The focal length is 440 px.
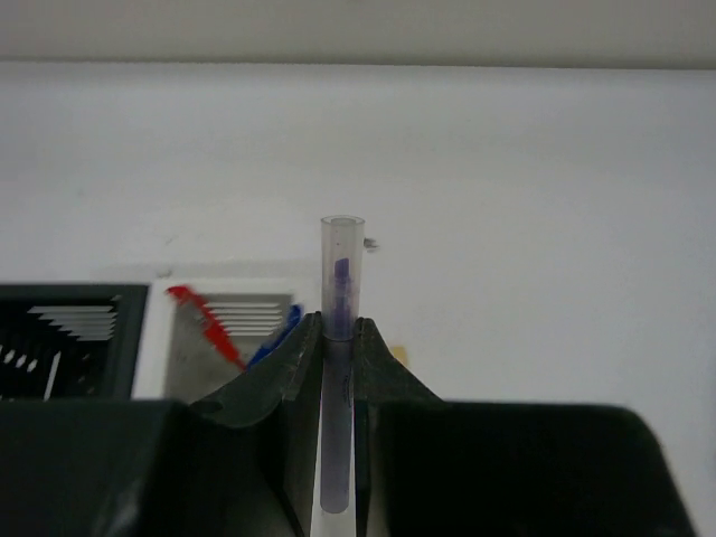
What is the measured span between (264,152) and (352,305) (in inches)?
15.25

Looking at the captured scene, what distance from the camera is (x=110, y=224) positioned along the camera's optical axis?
43.1cm

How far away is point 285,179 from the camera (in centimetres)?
47.0

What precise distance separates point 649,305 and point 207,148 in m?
0.495

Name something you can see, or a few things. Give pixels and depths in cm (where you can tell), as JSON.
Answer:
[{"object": "red pen", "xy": [208, 327], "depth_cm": 27.9}, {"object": "white container", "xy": [241, 308], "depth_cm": 29.3}, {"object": "thin translucent grey pen", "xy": [341, 263], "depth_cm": 13.3}, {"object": "blue pen", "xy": [278, 336]}, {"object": "black container", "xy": [67, 347], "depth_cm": 34.1}]

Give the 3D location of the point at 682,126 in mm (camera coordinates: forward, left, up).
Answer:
(555, -423, 191)

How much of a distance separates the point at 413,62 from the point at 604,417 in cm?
60.5

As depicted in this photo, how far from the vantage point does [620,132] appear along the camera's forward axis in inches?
21.30

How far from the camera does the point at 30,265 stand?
406mm

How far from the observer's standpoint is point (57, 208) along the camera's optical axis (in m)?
0.433

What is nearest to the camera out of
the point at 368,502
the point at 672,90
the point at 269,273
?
the point at 368,502

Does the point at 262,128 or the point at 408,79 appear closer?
the point at 262,128

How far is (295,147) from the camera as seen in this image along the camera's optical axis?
48.8 cm

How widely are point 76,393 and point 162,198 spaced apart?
20.4cm

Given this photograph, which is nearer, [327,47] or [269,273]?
[269,273]

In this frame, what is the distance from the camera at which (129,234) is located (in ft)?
1.403

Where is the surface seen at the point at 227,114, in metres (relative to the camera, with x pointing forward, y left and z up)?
(0.500, 0.145, 0.185)

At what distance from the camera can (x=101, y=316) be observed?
0.968 feet
